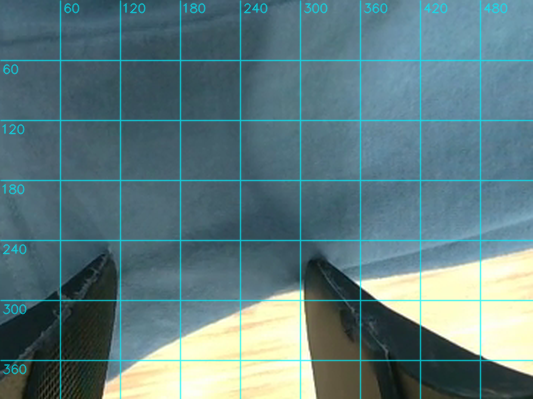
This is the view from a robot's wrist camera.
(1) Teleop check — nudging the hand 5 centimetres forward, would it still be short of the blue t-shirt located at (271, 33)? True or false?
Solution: False.
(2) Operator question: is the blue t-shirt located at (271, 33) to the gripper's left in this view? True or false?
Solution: False.
